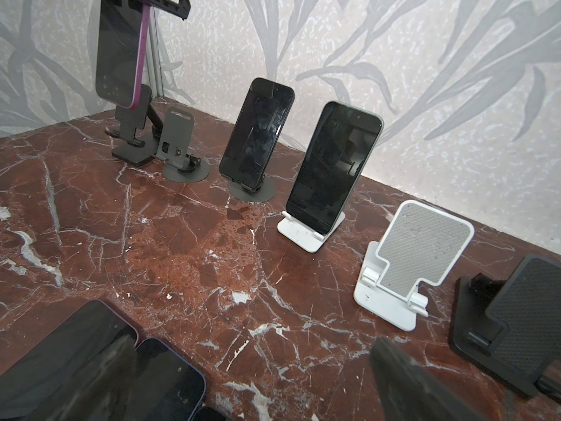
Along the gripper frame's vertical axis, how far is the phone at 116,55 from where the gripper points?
Up by 11.5 cm
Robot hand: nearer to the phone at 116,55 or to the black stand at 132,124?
The phone
